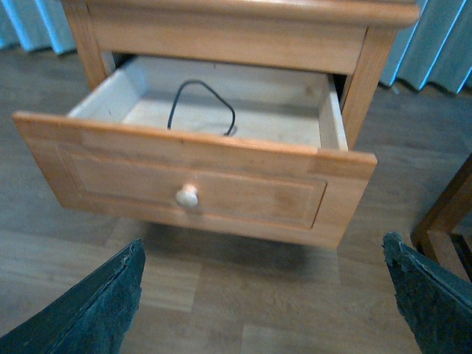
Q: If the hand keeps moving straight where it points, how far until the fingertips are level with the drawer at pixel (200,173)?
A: 19.9cm
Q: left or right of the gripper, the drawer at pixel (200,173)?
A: Left
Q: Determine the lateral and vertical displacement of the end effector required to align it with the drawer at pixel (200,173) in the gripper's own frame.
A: 4.7cm to the left; 8.1cm down
